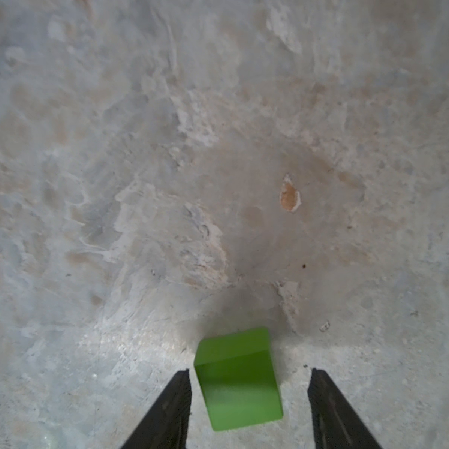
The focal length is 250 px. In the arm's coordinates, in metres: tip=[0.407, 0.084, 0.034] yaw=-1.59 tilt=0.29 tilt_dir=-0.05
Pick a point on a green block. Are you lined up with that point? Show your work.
Green block: at (232, 360)
Going straight down, the gripper lands at: (245, 383)
Gap right in the picture ~ -0.004 m
Gap up in the picture ~ 0.009 m
Picture right, in the arm's axes = (cos(yaw), sin(yaw)) = (cos(-1.59), sin(-1.59)) = (-0.019, -1.000)
Picture up, in the arm's axes = (-sin(yaw), cos(yaw)) = (1.000, -0.019)
Move = gap right * picture right + gap up * picture up = -0.004 * (-0.019, -1.000) + 0.009 * (1.000, -0.019) = (0.009, 0.004) m
Goal = tip + move = (0.407, 0.084) + (0.009, 0.004) = (0.416, 0.088) m
Distance to move = sqrt(0.009**2 + 0.004**2) = 0.010 m
Lined up (within 0.02 m)? 0.010 < 0.02, so yes
